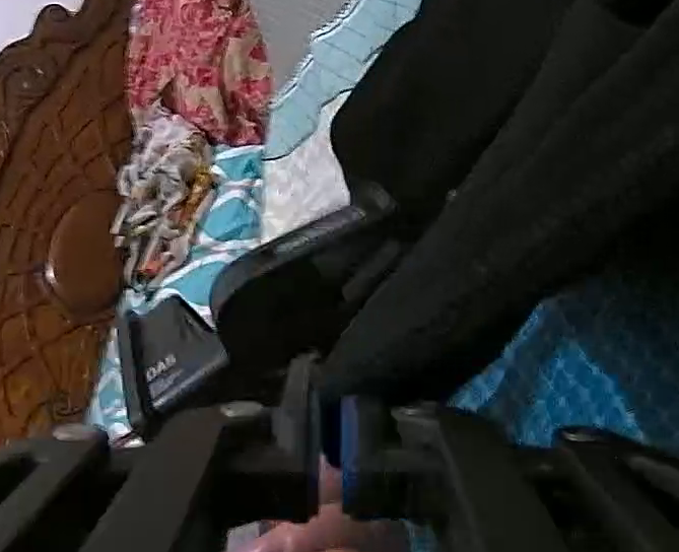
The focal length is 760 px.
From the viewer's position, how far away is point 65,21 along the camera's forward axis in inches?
53.78

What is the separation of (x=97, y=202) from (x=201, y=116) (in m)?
0.357

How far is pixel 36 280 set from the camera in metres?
1.243

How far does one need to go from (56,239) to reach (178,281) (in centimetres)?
42.5

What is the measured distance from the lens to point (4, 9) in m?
1.404

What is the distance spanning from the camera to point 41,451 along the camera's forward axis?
8.5 centimetres

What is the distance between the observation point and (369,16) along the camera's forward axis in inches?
27.40

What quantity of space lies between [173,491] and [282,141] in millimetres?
845

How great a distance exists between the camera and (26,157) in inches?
49.69

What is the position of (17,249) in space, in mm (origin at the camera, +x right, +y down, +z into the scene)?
(-559, -38, 1237)

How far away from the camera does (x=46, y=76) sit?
4.275ft

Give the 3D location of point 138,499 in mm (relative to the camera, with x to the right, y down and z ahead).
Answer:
(-21, 24, 75)

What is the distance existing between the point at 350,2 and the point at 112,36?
82.2cm

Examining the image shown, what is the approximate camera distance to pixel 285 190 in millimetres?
836

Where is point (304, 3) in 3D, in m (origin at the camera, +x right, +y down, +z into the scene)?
(-0.040, -0.311, 0.828)

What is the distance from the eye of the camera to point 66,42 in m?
1.347

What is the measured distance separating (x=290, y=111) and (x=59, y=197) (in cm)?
58.8
